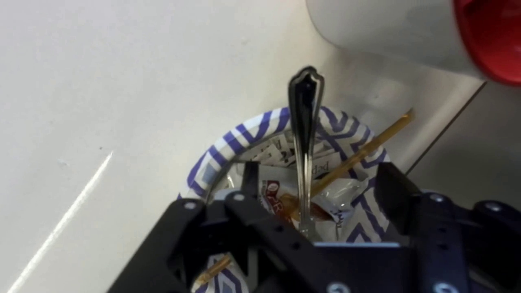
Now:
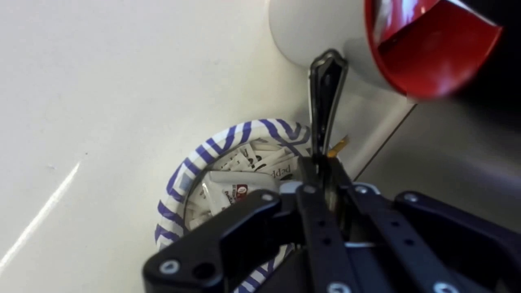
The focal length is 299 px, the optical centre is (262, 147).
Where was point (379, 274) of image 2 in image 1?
on the gripper
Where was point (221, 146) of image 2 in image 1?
[253, 134]
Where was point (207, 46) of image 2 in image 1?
[239, 17]
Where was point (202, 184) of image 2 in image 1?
[228, 177]
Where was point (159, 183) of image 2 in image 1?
[180, 174]
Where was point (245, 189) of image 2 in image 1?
[276, 185]
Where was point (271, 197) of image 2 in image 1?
on the gripper
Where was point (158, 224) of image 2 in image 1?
hidden
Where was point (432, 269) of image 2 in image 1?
on the gripper
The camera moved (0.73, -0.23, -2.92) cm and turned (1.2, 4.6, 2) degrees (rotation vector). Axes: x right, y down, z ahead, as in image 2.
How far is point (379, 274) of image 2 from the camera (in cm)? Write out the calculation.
In image 1: it moves with the camera, so can't triangulate
Depth by eye ≈ 8.4 cm
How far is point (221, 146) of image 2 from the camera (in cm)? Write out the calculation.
In image 1: (253, 134)
Lens distortion: small
Without the rotation = (253, 134) rotated by (-1.2, -4.6, -2) degrees = (229, 141)
Disparity in x = 229 − 221 = 8 px, too small to triangulate
Depth by eye ≈ 18.8 cm
